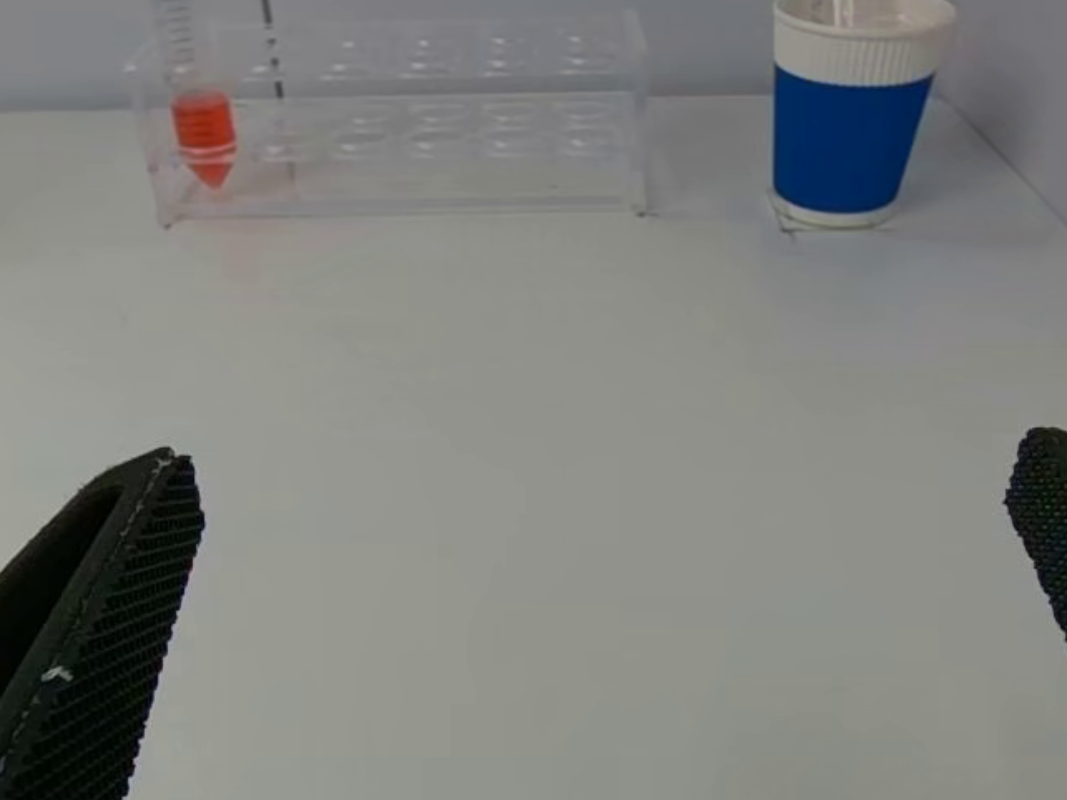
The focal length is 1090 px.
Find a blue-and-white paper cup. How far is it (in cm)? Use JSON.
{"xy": [850, 69], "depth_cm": 45.1}
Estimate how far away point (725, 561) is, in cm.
32.5
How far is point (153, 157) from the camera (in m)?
0.52
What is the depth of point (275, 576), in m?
0.33
